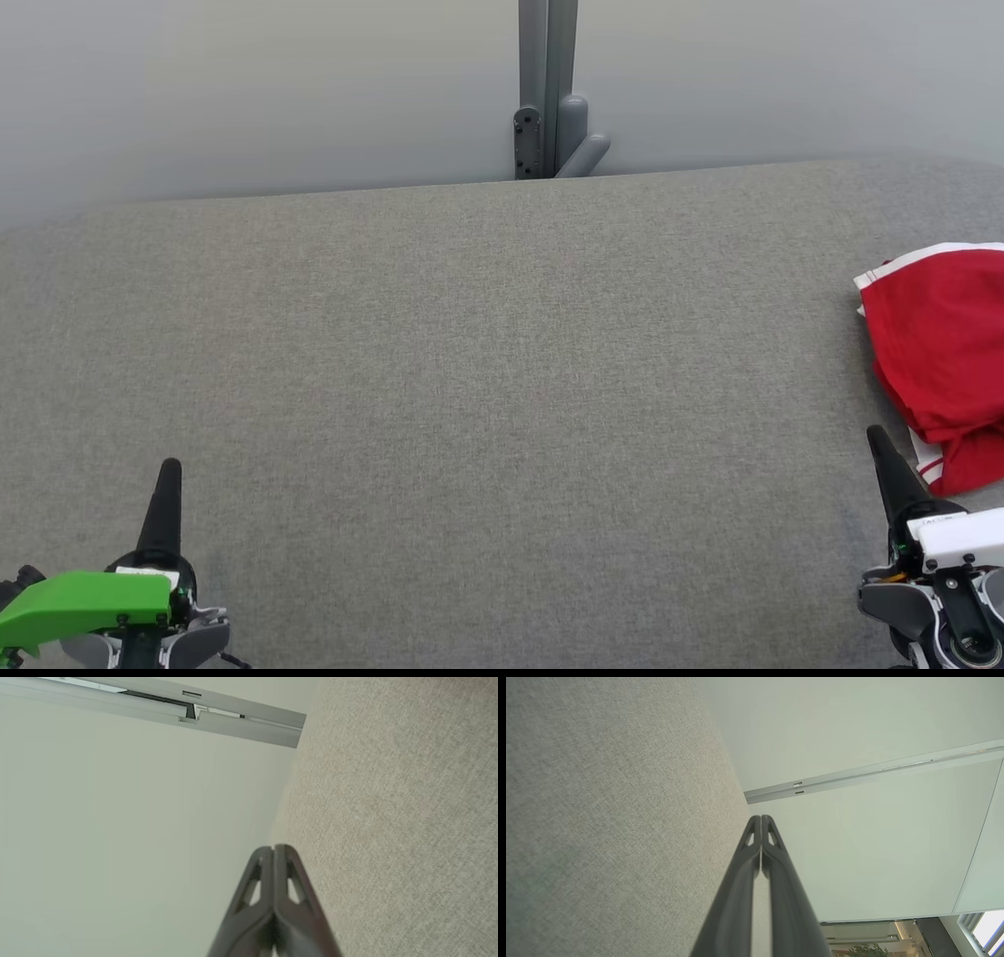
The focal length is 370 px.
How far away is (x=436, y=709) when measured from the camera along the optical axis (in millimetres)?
195

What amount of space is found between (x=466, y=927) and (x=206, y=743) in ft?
2.17

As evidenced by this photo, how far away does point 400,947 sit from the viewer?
194mm

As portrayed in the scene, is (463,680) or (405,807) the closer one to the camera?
(463,680)

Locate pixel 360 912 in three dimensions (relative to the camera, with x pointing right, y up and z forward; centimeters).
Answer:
(7.1, -6.1, 23.2)

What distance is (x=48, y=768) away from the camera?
750 millimetres

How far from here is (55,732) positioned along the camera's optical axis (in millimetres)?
716

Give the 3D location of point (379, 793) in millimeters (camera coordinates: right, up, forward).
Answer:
(82, 14, 233)

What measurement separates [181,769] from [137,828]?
0.584 ft

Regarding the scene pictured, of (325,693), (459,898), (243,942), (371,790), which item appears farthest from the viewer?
(325,693)

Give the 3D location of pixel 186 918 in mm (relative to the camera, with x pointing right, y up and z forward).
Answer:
(-171, -278, 1010)

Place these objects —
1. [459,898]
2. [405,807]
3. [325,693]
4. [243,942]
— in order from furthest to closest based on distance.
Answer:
1. [325,693]
2. [405,807]
3. [459,898]
4. [243,942]

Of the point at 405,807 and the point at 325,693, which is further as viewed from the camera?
the point at 325,693

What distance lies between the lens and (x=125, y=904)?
95.8 cm

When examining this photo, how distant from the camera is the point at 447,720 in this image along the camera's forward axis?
0.19 m

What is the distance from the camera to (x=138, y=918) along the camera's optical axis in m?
0.99

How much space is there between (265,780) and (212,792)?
0.12 metres

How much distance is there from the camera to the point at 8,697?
67.3cm

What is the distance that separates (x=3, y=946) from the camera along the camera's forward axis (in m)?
0.98

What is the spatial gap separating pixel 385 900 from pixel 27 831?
824 mm

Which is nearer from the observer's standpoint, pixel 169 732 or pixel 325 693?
pixel 325 693

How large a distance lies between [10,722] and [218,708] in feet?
1.27

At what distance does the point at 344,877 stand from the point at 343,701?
0.15m
